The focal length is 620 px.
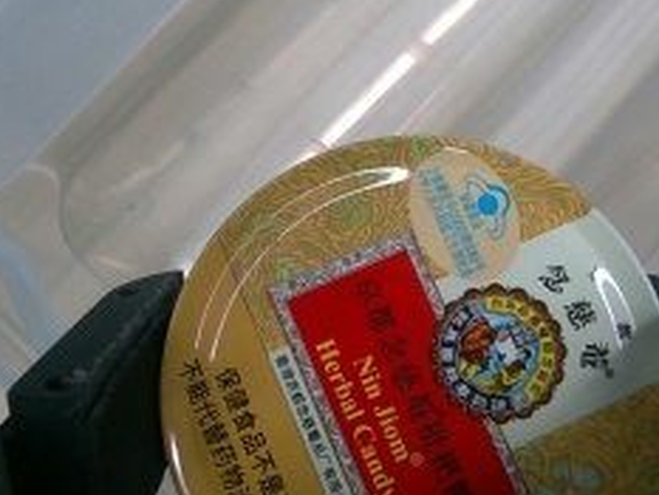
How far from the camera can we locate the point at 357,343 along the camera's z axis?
3.05 inches

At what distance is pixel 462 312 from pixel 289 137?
157mm

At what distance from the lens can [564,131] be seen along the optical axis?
0.219 meters

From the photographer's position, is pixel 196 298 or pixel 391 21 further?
pixel 391 21

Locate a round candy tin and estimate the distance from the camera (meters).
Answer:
[420, 383], 0.077 meters

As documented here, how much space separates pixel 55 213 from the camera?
22.4cm

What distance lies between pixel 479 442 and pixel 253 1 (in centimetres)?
20.4

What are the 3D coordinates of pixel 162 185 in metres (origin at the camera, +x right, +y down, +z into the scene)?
(-0.059, -0.022, 0.223)

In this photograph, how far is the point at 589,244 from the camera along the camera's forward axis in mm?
80

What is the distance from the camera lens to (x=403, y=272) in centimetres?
7.9

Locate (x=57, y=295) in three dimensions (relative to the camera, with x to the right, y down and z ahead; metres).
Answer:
(-0.095, 0.017, 0.218)

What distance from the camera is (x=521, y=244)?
0.080m

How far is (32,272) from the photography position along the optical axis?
22.0 cm

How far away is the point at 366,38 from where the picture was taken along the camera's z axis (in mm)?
230

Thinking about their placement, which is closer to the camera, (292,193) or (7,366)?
(292,193)

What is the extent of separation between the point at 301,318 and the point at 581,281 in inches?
1.45

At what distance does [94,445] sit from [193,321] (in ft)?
0.065

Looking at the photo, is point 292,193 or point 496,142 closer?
point 292,193
